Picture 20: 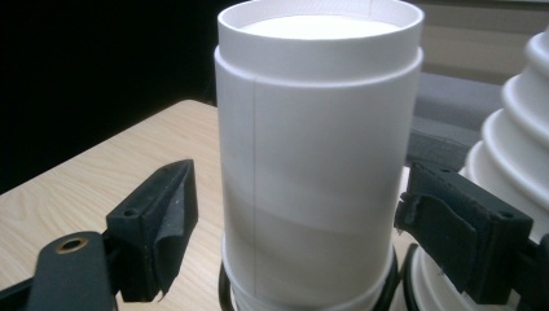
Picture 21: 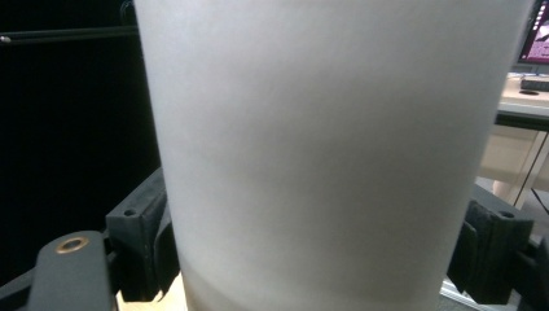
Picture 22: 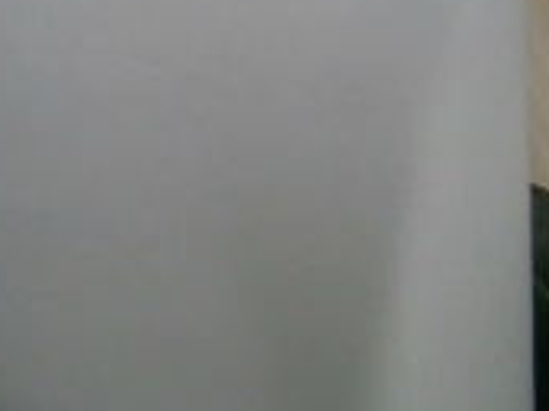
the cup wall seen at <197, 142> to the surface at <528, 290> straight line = 1.6 inches.
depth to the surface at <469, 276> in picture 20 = 2.7 inches.
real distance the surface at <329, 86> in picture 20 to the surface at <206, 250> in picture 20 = 11.5 inches.
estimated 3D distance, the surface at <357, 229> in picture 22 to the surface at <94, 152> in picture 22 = 0.9 inches.
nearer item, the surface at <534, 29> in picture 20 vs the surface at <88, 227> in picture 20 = The surface at <88, 227> in picture 20.
